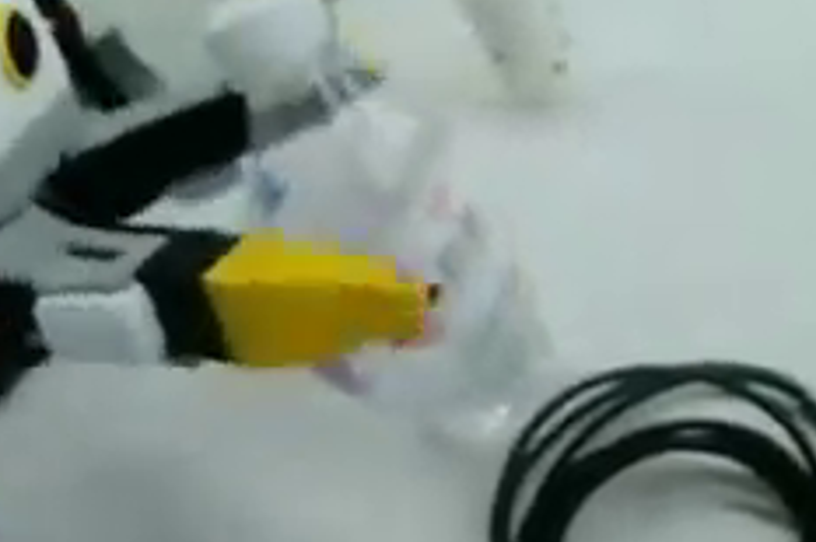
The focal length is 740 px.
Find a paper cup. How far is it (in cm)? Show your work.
Position in the image: (516, 5)
Opposite edges: (471, 20), (566, 15)
Apparent size = √((566 − 471)² + (20 − 15)²) = 95 px
Actual size ≈ 5.0 cm
Distance = focal length × actual size / apparent size = 740 × 5.0 / 95 = 38.9 cm
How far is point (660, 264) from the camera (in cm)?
28.7
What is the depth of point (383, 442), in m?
0.28
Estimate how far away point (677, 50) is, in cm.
39.4
